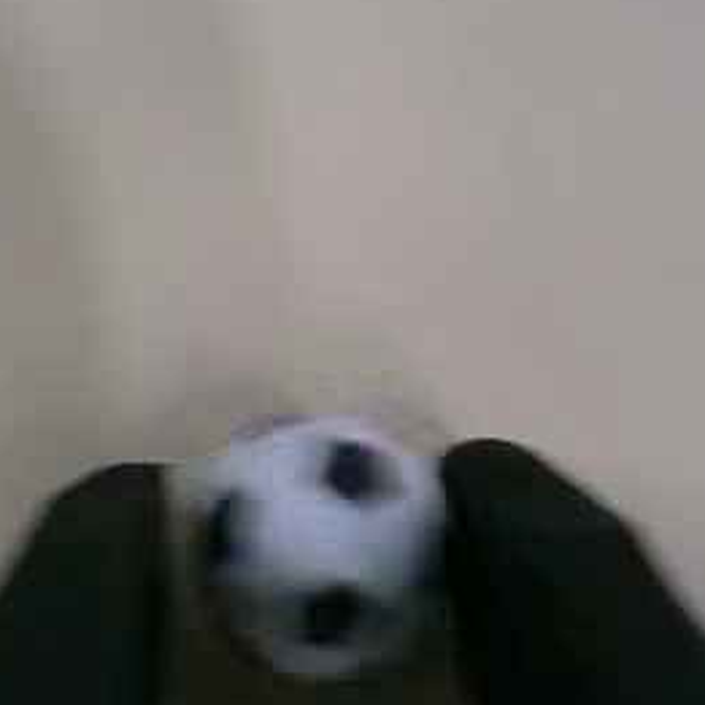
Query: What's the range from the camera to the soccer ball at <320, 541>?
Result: Roughly 83 millimeters from the viewpoint.
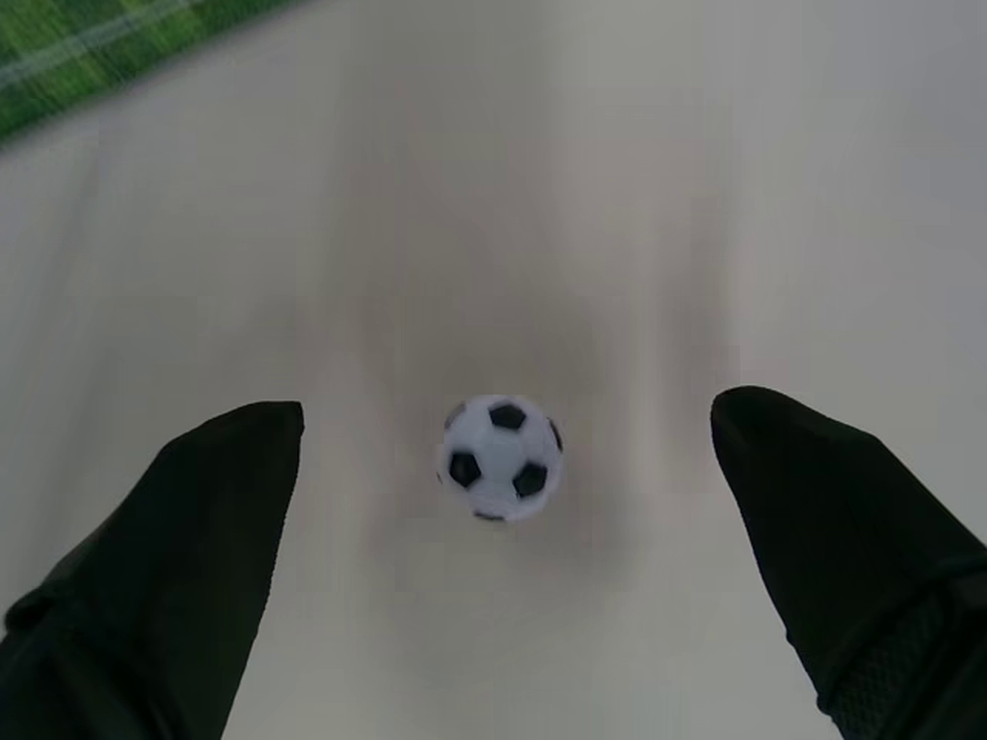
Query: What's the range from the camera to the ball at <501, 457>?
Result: Roughly 99 millimeters from the viewpoint.
